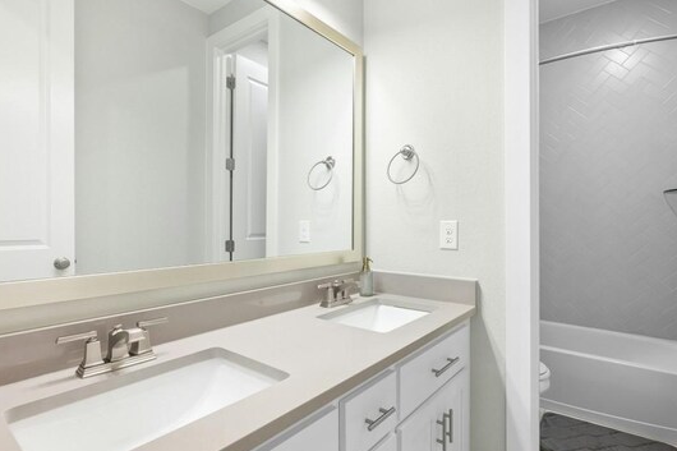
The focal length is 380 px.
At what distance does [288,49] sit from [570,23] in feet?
7.84

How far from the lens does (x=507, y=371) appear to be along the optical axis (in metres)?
1.46

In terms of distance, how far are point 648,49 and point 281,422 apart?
10.2ft

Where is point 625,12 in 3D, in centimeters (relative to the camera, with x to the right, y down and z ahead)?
(193, -143, 250)

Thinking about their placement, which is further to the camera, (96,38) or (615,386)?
(615,386)

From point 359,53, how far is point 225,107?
0.87m

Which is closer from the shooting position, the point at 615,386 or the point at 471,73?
the point at 471,73

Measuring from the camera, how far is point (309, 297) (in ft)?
5.10

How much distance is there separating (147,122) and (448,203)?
1168mm

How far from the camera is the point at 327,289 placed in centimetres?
156

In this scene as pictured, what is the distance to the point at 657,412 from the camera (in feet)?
6.47

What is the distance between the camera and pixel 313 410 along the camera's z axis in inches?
29.1

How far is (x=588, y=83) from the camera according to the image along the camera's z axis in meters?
2.65

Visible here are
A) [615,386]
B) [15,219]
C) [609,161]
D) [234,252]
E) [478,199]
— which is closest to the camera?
[15,219]

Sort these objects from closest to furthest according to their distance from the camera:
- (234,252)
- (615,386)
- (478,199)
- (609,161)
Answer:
1. (234,252)
2. (478,199)
3. (615,386)
4. (609,161)

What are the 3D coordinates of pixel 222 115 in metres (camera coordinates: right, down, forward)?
(-0.39, -0.37, 1.27)

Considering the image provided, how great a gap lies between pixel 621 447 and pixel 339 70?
92.2 inches

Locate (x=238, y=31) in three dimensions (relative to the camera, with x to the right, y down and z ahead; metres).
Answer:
(-0.34, -0.67, 1.29)

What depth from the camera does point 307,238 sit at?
1.62 meters

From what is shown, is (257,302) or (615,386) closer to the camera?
(257,302)

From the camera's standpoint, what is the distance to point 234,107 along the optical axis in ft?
4.31

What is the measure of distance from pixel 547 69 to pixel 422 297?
7.35ft

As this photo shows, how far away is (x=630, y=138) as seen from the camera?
8.17 feet
